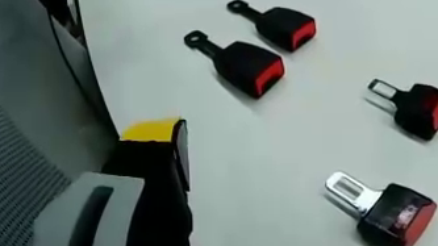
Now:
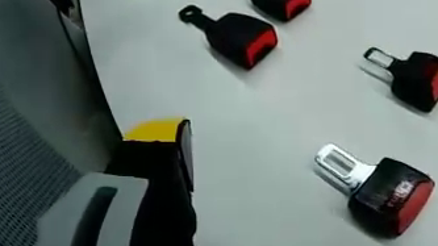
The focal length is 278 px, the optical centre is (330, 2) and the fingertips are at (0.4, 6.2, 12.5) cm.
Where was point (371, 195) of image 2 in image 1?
[379, 218]
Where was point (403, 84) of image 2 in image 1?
[405, 114]
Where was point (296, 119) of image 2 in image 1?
[305, 147]
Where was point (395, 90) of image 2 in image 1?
[398, 119]
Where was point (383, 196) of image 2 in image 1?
[390, 218]
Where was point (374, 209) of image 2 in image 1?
[383, 230]
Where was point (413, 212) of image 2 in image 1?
[417, 232]
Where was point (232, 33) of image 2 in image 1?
[239, 62]
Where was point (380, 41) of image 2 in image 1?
[383, 72]
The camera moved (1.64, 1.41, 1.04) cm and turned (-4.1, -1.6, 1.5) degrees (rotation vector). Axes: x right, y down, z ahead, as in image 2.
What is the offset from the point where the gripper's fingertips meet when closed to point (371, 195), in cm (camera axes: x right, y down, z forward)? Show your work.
Same point in image 1: (379, 218)
Lens distortion: too large to triangulate
Estimated depth ≈ 15.1 cm
Right of the camera ≈ 2.7 cm
Down from the camera ≈ 12.9 cm
From the fingertips = (right, down, depth) - fingertips = (2.7, 12.9, 15.1) - (0.4, 6.2, 12.5) = (2.3, 6.7, 2.6) cm
If I closed now, would that point be between the fingertips? no
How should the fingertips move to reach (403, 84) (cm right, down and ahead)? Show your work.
Same point in image 1: (405, 114)
Lens distortion: too large to triangulate
Estimated depth ≈ 23.8 cm
Right of the camera ≈ 6.6 cm
Down from the camera ≈ 7.5 cm
From the fingertips = (right, down, depth) - fingertips = (6.6, 7.5, 23.8) - (0.4, 6.2, 12.5) = (6.2, 1.3, 11.3) cm
If I closed now, would that point be between the fingertips? no
